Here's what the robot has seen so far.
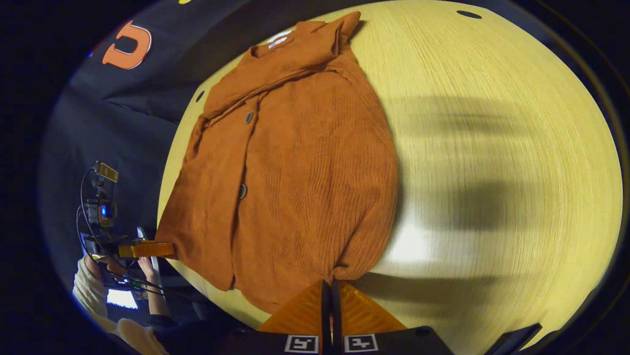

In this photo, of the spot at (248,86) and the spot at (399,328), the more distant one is the spot at (248,86).
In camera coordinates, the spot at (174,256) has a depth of 318 mm.
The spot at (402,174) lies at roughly 154 mm from the camera.
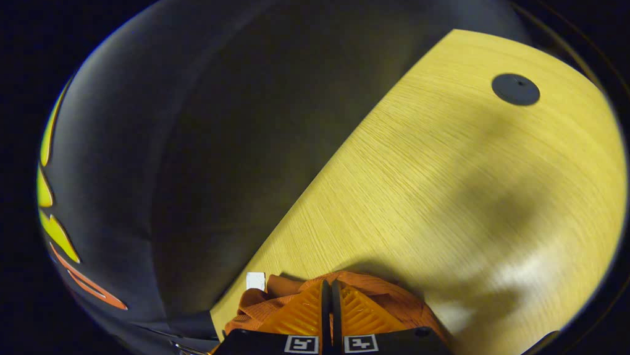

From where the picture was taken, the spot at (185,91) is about 119 mm away.
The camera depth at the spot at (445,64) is 175 mm.
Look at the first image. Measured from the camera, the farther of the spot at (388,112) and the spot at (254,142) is the spot at (254,142).
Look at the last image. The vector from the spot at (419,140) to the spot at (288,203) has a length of 202 mm.
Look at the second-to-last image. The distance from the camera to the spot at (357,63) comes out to 219 mm.
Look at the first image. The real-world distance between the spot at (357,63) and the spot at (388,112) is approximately 110 mm.
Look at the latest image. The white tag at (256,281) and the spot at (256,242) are 88 mm apart.
